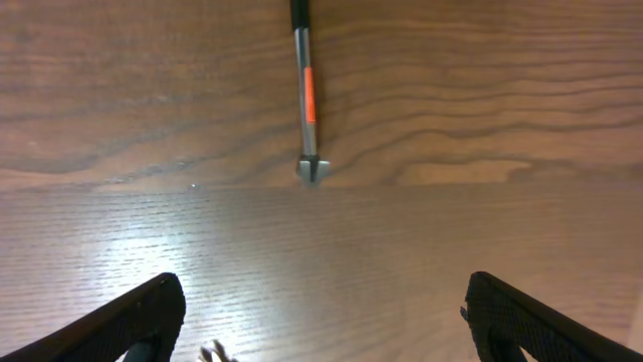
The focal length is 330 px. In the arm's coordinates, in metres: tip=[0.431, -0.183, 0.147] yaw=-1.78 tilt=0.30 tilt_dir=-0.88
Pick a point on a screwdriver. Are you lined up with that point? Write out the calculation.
Screwdriver: pixel (313, 167)
Going straight down, the gripper lands at: (279, 186)
Offset right in the picture ≈ 0.024 m
Offset up in the picture ≈ 0.016 m
Picture right, in the arm's axes = (cos(yaw), sin(yaw)) = (cos(-1.78), sin(-1.78)) = (-0.208, -0.978)
Picture up, in the arm's axes = (-sin(yaw), cos(yaw)) = (0.978, -0.208)
Move = offset right * picture right + offset up * picture up = 0.024 * (-0.208, -0.978) + 0.016 * (0.978, -0.208) = (0.011, -0.027) m
New position = tip + move = (0.431, -0.183) + (0.011, -0.027) = (0.442, -0.210) m
Length of the move = sqrt(0.011^2 + (-0.027)^2) = 0.029 m
Lined up (within 0.02 m)? 0.029 >= 0.02, so no
